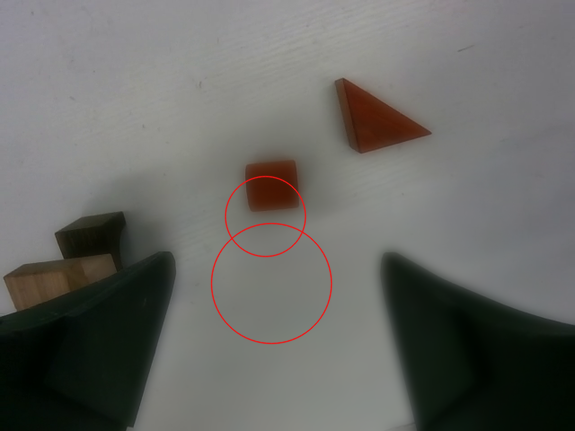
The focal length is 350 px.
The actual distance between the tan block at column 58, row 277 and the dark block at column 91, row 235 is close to 4 centimeters.
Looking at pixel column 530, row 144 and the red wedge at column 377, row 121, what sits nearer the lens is the red wedge at column 377, row 121.
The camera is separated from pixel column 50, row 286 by 17 centimeters.
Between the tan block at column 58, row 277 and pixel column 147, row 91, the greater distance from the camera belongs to pixel column 147, row 91.
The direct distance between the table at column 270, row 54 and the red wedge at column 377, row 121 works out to 8 centimeters.
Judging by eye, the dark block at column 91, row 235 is 21 centimeters from the camera.
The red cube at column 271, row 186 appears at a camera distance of 20 centimeters.
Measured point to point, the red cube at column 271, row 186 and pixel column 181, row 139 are 7 centimeters apart.
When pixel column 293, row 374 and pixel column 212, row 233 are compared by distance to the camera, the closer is pixel column 212, row 233.
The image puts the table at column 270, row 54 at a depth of 21 centimeters.
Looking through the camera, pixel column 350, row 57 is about 22 centimeters away.
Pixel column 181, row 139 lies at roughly 22 centimeters from the camera.
